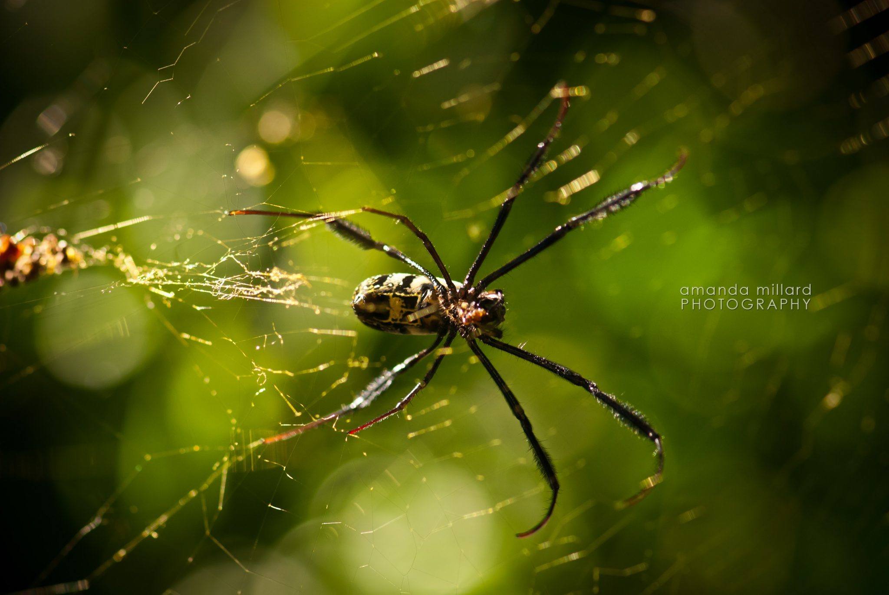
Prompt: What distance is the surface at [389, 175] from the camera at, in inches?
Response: 5.2

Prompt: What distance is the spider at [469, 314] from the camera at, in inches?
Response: 4.1

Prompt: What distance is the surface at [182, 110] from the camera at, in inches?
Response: 4.5

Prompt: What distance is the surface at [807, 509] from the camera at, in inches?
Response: 6.1

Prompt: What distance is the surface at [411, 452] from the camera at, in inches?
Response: 5.4

